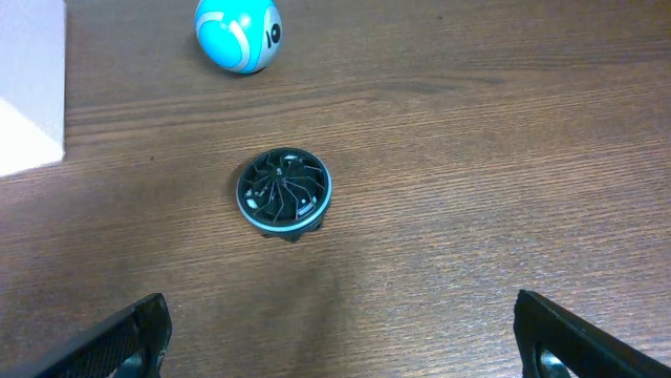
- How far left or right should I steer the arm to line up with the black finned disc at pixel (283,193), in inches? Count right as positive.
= -1.1
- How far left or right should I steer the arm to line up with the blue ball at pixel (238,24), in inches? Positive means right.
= -2.4
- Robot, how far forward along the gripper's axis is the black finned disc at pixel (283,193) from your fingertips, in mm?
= 95
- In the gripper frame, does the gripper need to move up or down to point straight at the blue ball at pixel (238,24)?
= up
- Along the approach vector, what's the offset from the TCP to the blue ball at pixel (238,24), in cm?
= 17.0
